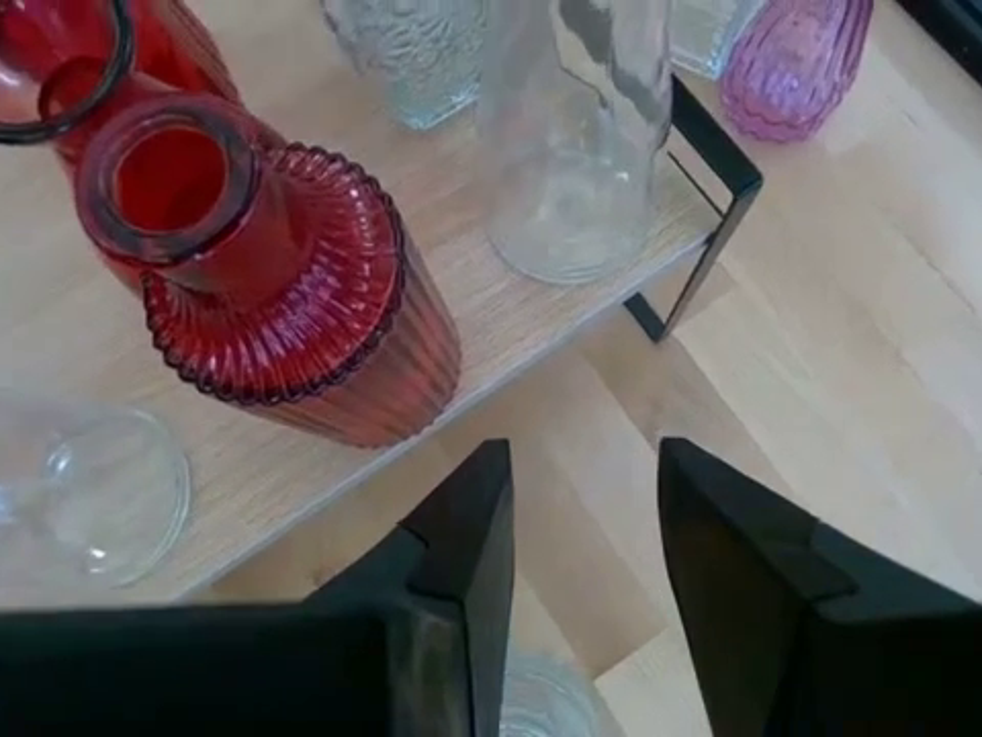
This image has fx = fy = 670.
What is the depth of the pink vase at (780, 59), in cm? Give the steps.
True span ≈ 6.6 cm
Opposite edges: (735, 48), (854, 79)
Apparent span = √((854 - 735)² + (79 - 48)²) = 123 px
Distance = focal length × true span / apparent span = 670 × 6.6 / 123 = 36.0 cm
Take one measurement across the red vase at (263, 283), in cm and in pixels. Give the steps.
True span ≈ 5.5 cm
Opposite edges: (212, 394), (326, 151)
Apparent span = √((326 - 212)² + (394 - 151)²) = 268 px
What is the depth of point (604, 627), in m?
0.34
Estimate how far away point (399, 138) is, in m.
0.25
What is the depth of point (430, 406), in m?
0.20
